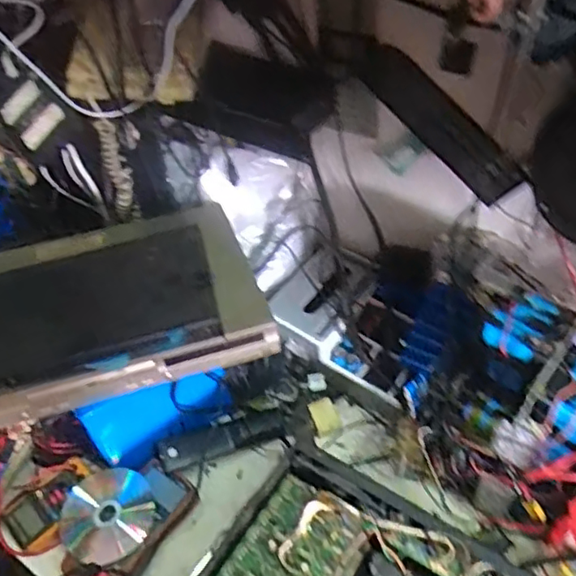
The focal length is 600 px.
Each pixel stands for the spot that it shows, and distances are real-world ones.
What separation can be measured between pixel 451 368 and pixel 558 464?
180 millimetres

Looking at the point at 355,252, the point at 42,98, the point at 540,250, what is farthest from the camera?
the point at 355,252

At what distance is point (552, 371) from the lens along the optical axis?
1.809ft

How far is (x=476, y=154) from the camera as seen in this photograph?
2.278 ft

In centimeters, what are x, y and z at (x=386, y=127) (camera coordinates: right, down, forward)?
(12.0, -19.6, 73.7)

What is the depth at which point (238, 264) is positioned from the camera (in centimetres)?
85.3

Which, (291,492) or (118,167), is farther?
(118,167)

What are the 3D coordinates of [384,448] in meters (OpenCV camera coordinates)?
(0.127, 0.210, 0.791)

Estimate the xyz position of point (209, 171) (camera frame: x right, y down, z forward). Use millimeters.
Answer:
(-111, -165, 857)

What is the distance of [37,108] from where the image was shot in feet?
2.603

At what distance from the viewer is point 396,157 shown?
0.759m

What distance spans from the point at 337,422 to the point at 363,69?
17.99 inches

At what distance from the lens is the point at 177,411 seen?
2.539 ft

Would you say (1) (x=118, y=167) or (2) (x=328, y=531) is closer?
(2) (x=328, y=531)

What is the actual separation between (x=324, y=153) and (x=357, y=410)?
360 mm

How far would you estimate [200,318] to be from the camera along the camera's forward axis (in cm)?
62.1

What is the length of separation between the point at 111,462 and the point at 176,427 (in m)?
0.090

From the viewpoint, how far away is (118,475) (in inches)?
30.40

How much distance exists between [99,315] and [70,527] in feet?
0.936

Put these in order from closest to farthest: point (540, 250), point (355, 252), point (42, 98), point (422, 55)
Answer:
point (422, 55) < point (540, 250) < point (42, 98) < point (355, 252)

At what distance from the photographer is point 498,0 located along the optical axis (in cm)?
35.1

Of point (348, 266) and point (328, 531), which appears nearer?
point (328, 531)

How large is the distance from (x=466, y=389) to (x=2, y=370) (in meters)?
0.497
